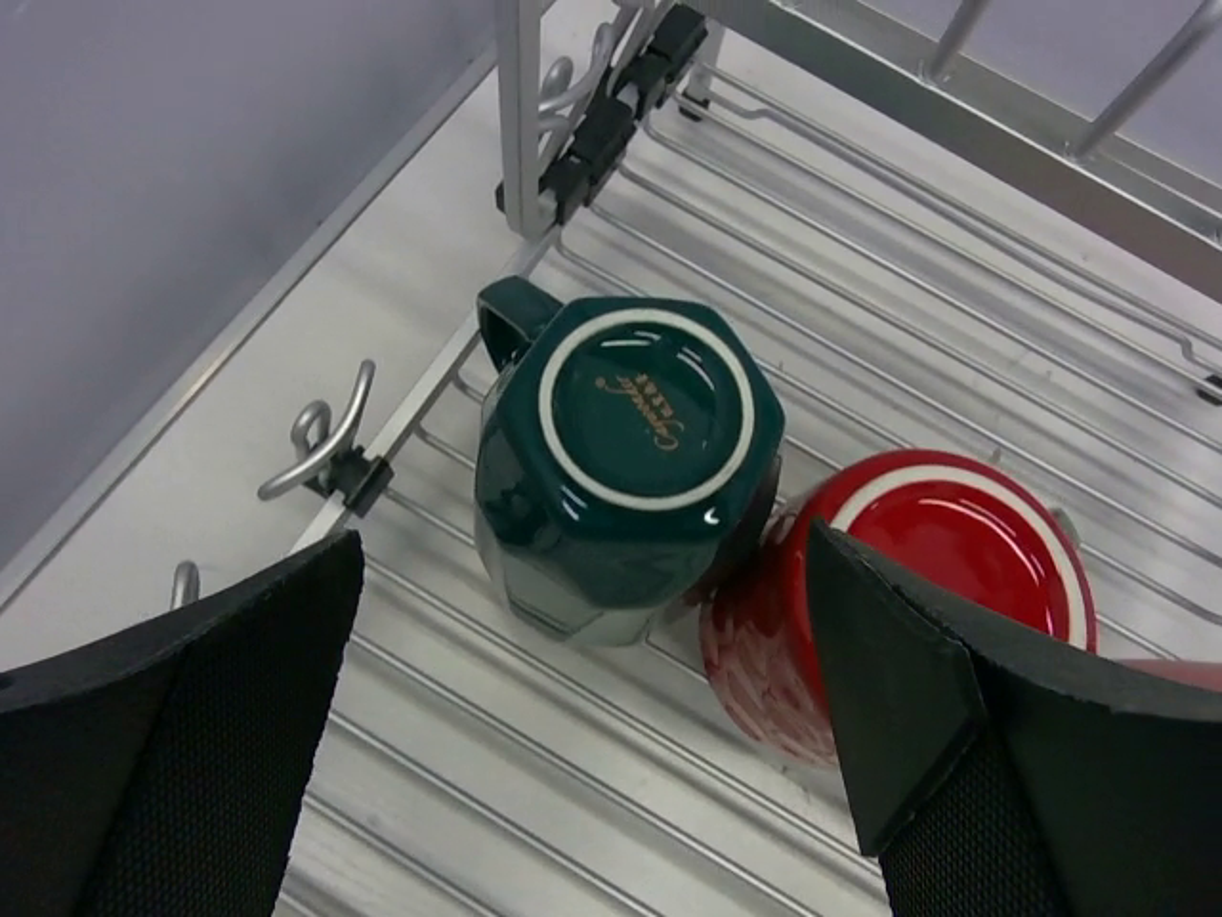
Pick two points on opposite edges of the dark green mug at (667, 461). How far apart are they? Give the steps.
True size ≈ 6.8 cm
Edge pixels: (478, 460), (778, 463)
Size in the image = sqrt((778 - 478)^2 + (463 - 460)^2) = 300 px
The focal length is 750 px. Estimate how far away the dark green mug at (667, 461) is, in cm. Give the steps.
Distance = focal length * true size / size in the image = 750 * 6.8 / 300 = 17.0 cm
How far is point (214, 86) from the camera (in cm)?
27.7
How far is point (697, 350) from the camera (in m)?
0.165
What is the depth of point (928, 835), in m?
0.079
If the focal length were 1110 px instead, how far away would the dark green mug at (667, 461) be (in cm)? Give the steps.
Distance = focal length * true size / size in the image = 1110 * 6.8 / 300 = 25.2 cm
